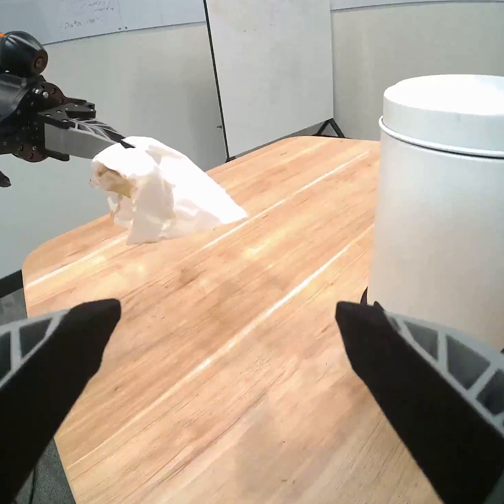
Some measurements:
Which side edge, right or left, would the white tissue leave the frame through if it took the shortest horizontal path out?
left
Would the white tissue be right of centre in a horizontally flipped copy of this image?
yes
